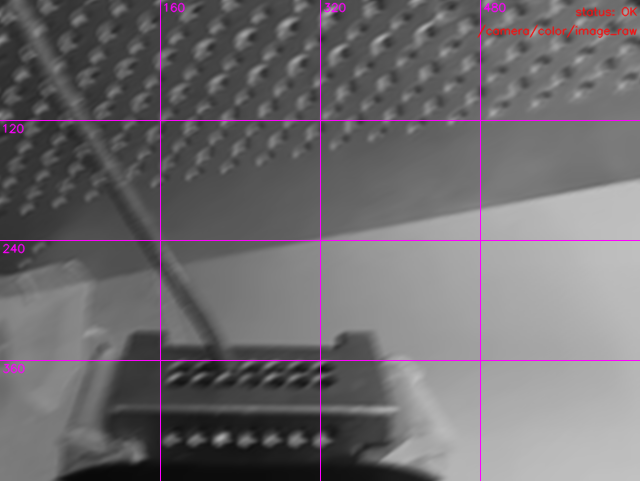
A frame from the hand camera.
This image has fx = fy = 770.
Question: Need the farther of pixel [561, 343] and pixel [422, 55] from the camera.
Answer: pixel [561, 343]

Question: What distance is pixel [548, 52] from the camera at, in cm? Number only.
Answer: 38.0

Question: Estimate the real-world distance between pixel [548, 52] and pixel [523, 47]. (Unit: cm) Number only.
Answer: 1.2

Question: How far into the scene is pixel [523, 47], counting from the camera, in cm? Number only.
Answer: 38.0

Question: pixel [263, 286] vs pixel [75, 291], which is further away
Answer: pixel [263, 286]

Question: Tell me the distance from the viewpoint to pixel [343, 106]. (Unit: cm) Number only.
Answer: 39.4

